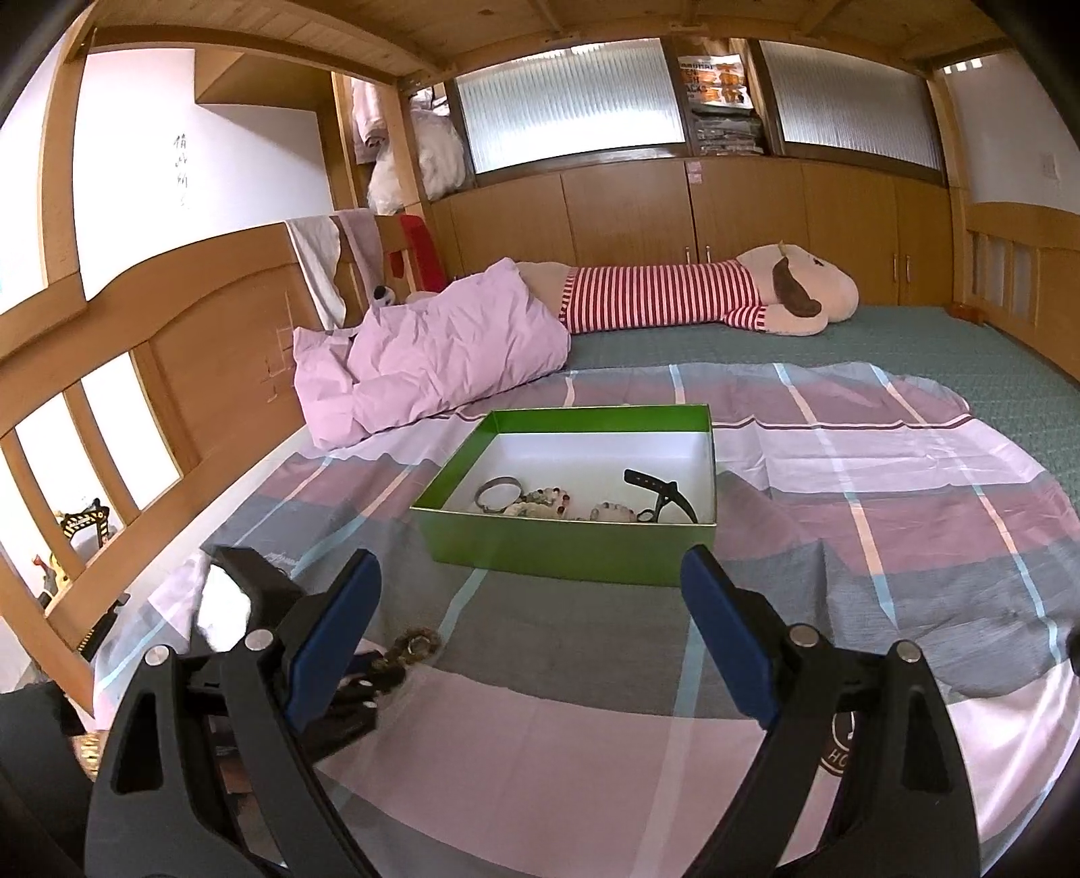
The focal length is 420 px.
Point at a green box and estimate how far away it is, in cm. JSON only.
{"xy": [582, 449], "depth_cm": 51.1}
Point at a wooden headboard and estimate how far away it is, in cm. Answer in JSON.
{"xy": [204, 318], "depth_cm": 52.6}
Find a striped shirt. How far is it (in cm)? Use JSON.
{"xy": [620, 297], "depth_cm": 100.4}
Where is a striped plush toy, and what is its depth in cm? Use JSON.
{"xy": [777, 288], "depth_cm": 83.1}
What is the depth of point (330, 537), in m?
0.450
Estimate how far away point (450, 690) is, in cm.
27.3
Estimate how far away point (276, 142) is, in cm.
166.7
